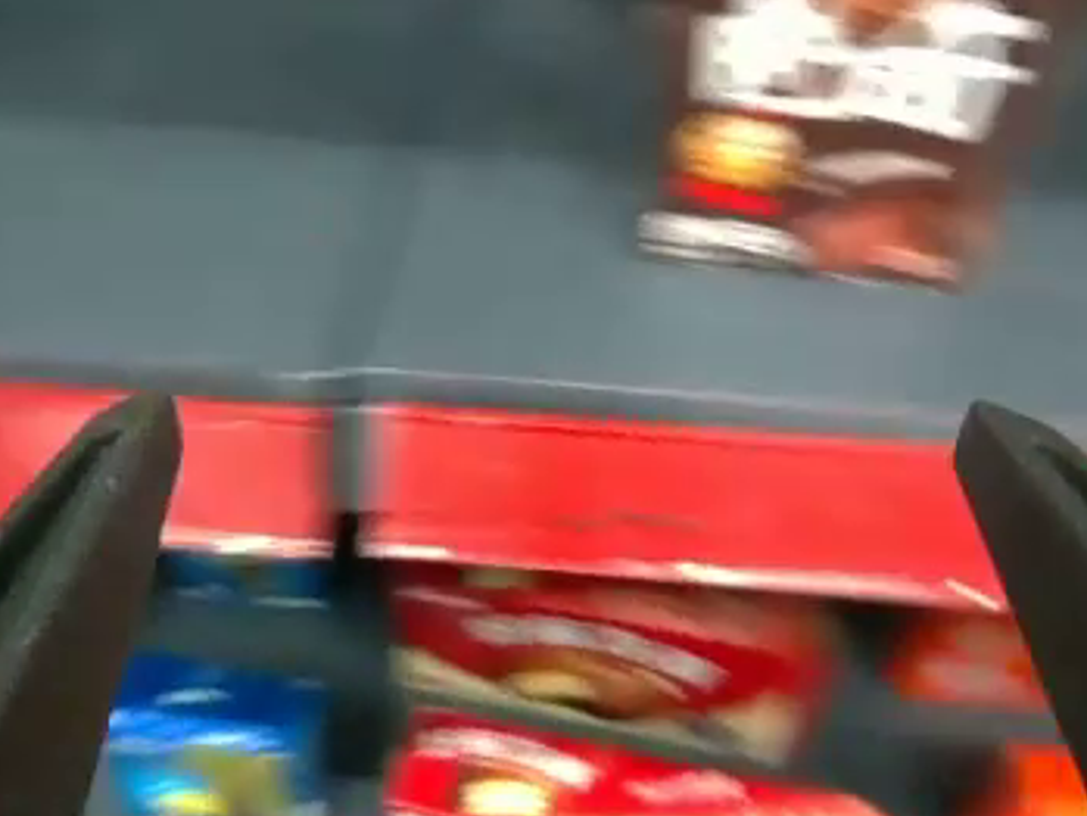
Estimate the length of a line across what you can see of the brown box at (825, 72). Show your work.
Physical size ≈ 9.2 cm
Edges: (676, 60), (1048, 92)
Size in pixels = √((1048 − 676)² + (92 − 60)²) = 373 px
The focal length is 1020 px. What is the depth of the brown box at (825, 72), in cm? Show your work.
Depth = focal length × physical size / size in pixels = 1020 × 9.2 / 373 = 25.2 cm
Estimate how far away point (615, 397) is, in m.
0.263
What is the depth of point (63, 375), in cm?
26.7
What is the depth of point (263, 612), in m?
0.686
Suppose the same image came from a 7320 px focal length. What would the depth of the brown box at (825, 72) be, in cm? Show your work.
Depth = focal length × physical size / size in pixels = 7320 × 9.2 / 373 = 180.5 cm
